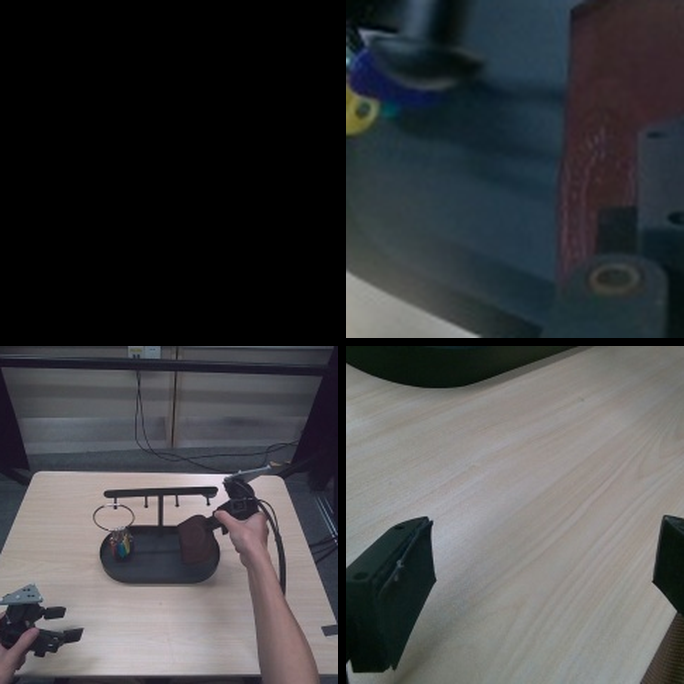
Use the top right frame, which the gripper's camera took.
Let me know the depth of the surface at [636, 333]. Tell me briefly. It's about 62 mm away.
Check whether the distance from the camera to the surface at [467, 216] is below 700 mm. Answer yes or no. Yes
Estimate how far from the lens the surface at [510, 265] is. Tell me briefly. Looks like 280 mm.
In this picture, how far from the camera is the surface at [390, 23]? Tell me briefly. That's 332 mm.
In terms of distance from the camera, by what margin does the surface at [522, 256] exceed the surface at [630, 302]? Tell me briefly. The gap is 210 mm.
Say the depth of the surface at [485, 198]. Tell me briefly. 290 mm or so.
